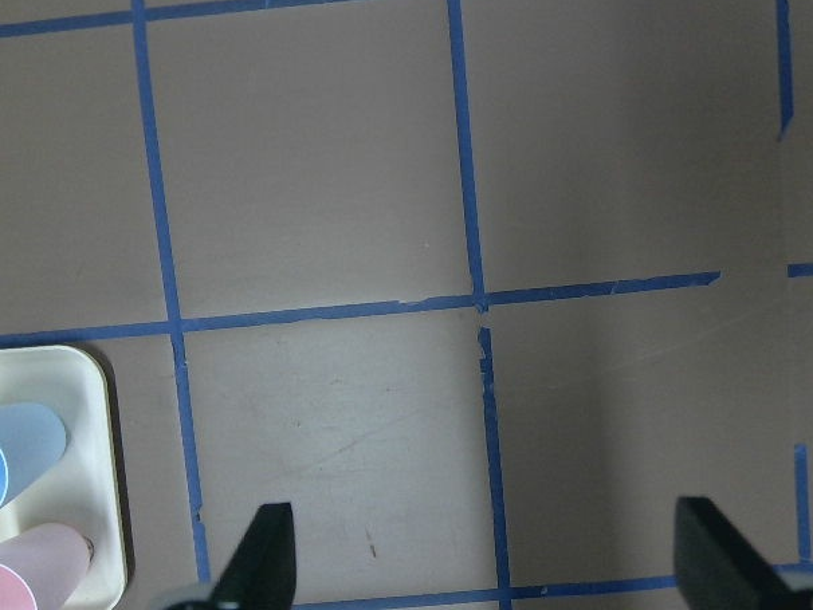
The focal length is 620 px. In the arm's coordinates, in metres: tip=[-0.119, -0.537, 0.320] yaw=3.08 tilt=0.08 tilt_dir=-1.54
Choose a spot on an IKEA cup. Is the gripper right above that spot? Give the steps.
IKEA cup: pixel (46, 559)
Going straight down, the gripper lands at: (455, 352)
Error right in the image ≈ -0.301 m
Error up in the image ≈ -0.141 m
Image right, in the arm's axes = (cos(yaw), sin(yaw)) = (cos(3.08), sin(3.08)) = (-0.998, 0.062)
Image up, in the arm's axes = (-sin(yaw), cos(yaw)) = (-0.062, -0.998)
Move = error right × image right + error up × image up = -0.301 × (-0.998, 0.062) + (-0.141) × (-0.062, -0.998) = (0.309, 0.122) m
New position = tip + move = (-0.119, -0.537) + (0.309, 0.122) = (0.190, -0.415) m
Length of the move = √(0.309² + 0.122²) = 0.332 m
Lined up (within 0.02 m)? 0.332 ≥ 0.02, so no
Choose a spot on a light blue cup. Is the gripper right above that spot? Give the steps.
Light blue cup: pixel (31, 428)
Going straight down, the gripper lands at: (455, 352)
Error right in the image ≈ -0.313 m
Error up in the image ≈ -0.046 m
Image right, in the arm's axes = (cos(yaw), sin(yaw)) = (cos(3.08), sin(3.08)) = (-0.998, 0.062)
Image up, in the arm's axes = (-sin(yaw), cos(yaw)) = (-0.062, -0.998)
Move = error right × image right + error up × image up = -0.313 × (-0.998, 0.062) + (-0.046) × (-0.062, -0.998) = (0.315, 0.027) m
New position = tip + move = (-0.119, -0.537) + (0.315, 0.027) = (0.196, -0.510) m
Length of the move = √(0.315² + 0.027²) = 0.316 m
Lined up (within 0.02 m)? 0.316 ≥ 0.02, so no
